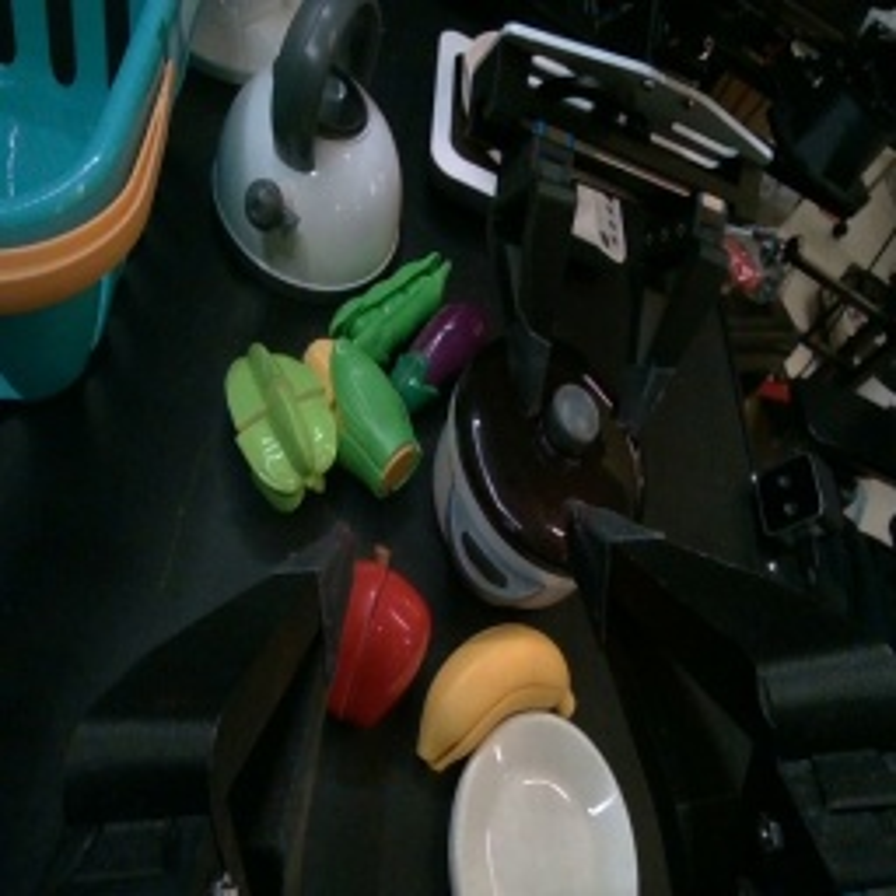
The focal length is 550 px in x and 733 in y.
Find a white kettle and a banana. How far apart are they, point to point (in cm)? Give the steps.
White kettle: at (306, 180), depth ≈ 29.0 cm
Banana: at (505, 670), depth ≈ 25.9 cm
Difference in the image plane ≈ 21.2 cm
Depth difference = 29.0 − 25.9 = 3.1 cm
Straight-line distance = √(difference in the image plane² + depth difference²) = √(21.2² + 3.1²) = 21.4 cm
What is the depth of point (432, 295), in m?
0.333
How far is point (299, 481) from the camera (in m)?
0.256
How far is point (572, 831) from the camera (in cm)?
26.0
